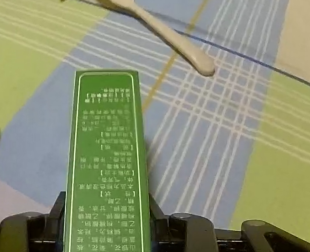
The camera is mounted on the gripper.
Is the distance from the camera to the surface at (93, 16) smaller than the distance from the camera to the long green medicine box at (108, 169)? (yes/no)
no
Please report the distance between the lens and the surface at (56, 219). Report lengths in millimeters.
about 104 millimeters
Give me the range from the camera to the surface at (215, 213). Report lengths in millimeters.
about 183 millimeters
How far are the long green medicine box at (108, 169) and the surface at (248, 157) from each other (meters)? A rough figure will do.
about 0.12 meters
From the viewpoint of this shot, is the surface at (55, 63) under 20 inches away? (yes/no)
yes
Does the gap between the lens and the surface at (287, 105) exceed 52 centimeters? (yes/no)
no
